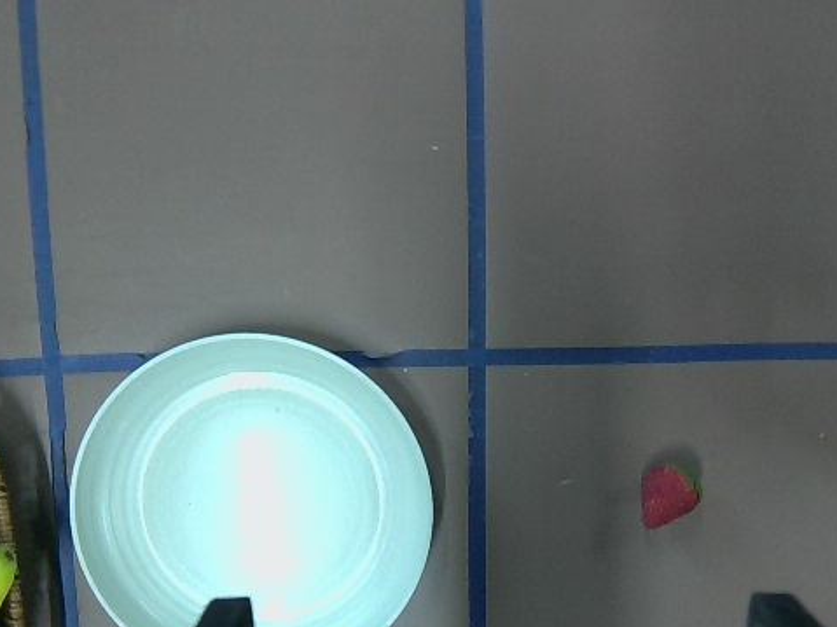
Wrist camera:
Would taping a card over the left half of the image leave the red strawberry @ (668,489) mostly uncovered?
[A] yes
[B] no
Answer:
A
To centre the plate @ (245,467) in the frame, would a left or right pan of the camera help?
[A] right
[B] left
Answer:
B
